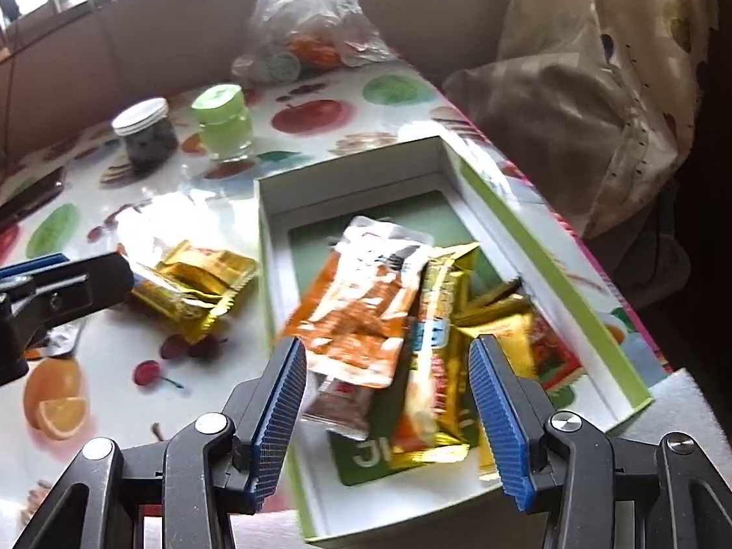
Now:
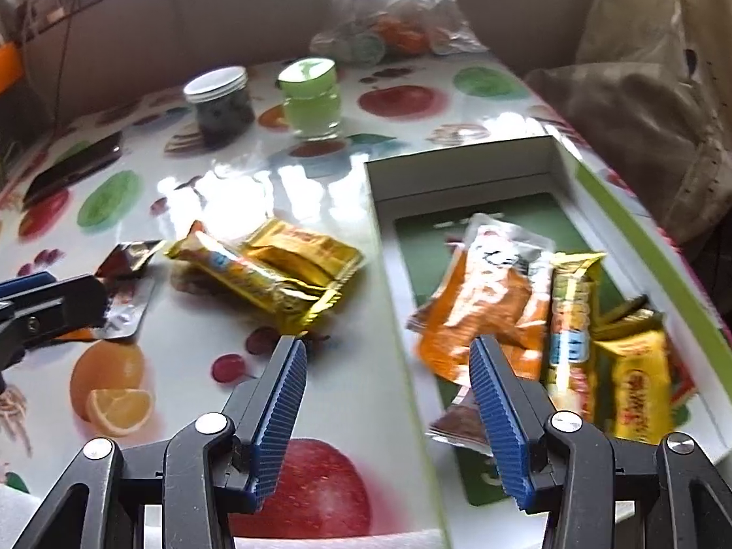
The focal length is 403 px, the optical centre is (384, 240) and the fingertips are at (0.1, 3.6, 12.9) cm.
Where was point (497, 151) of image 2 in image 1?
[384, 156]
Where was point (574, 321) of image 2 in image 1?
[437, 310]
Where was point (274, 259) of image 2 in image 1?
[182, 273]
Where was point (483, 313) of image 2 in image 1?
[346, 307]
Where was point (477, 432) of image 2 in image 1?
[342, 417]
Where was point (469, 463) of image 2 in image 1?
[340, 446]
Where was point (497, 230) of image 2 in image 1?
[375, 230]
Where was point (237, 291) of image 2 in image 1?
[151, 305]
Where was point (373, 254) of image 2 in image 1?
[263, 262]
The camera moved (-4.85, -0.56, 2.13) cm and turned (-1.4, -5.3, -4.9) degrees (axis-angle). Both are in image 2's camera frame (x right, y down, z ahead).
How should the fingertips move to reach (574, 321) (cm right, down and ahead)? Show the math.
Same point in image 1: (437, 310)
Lens distortion: too large to triangulate
Depth by eye ≈ 17.2 cm
Right of the camera ≈ 9.0 cm
Down from the camera ≈ 3.8 cm
From the fingertips = (right, down, depth) − fingertips = (9.0, 3.8, 17.2) − (0.1, 3.6, 12.9) = (8.9, 0.2, 4.3) cm
Between the fingers? no
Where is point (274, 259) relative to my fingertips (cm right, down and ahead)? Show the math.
Same point in image 1: (182, 273)
Lens distortion: too large to triangulate
Depth by eye ≈ 24.3 cm
Right of the camera ≈ -6.8 cm
Down from the camera ≈ 1.2 cm
From the fingertips = (right, down, depth) − fingertips = (-6.8, 1.2, 24.3) − (0.1, 3.6, 12.9) = (-6.9, -2.4, 11.4) cm
Between the fingers? no
